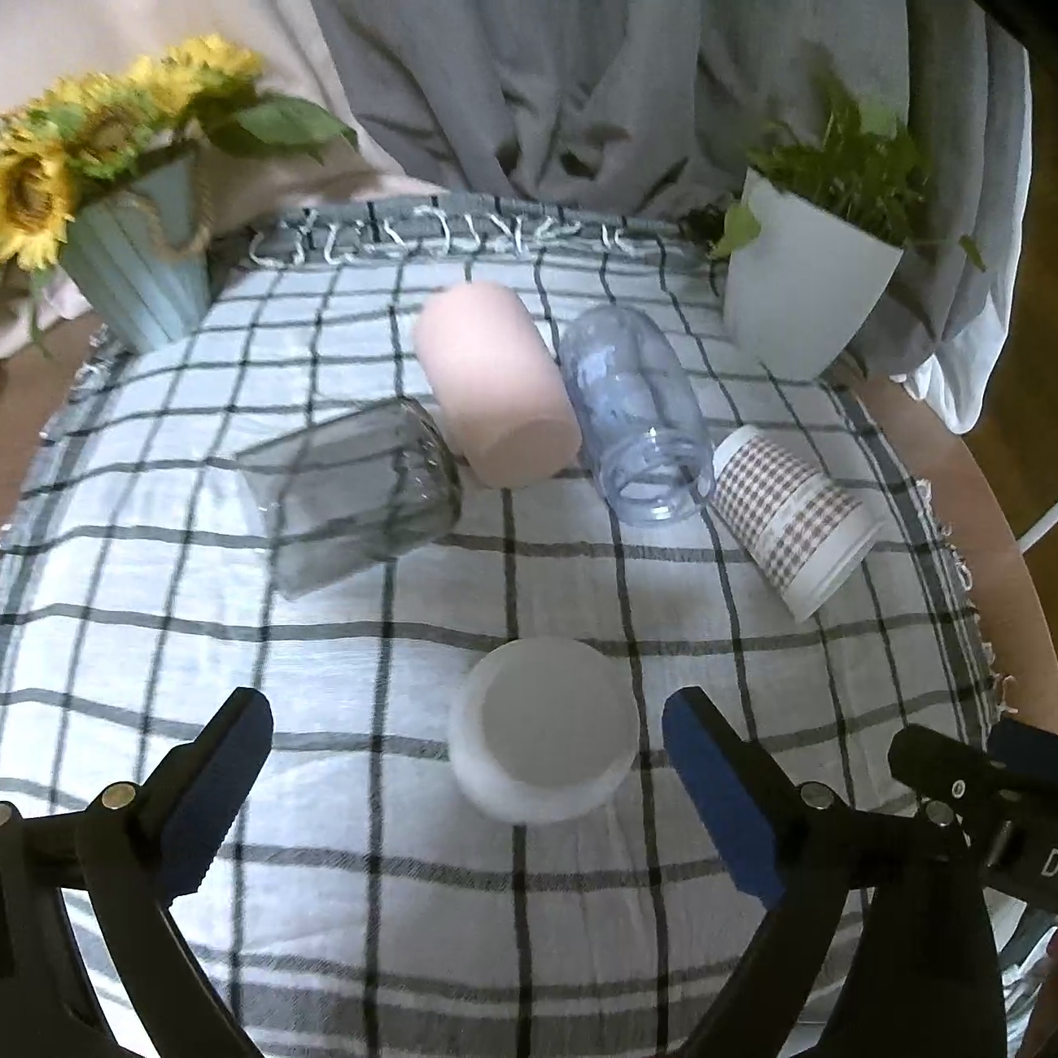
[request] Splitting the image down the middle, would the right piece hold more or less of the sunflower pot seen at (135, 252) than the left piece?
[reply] less
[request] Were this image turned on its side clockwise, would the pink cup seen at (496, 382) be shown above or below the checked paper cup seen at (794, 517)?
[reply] above
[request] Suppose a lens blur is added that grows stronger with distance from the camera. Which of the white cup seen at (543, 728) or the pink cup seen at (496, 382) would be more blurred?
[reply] the pink cup
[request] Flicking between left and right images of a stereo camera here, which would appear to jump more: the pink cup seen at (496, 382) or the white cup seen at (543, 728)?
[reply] the white cup
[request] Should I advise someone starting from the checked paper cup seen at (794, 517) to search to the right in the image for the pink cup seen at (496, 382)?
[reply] no
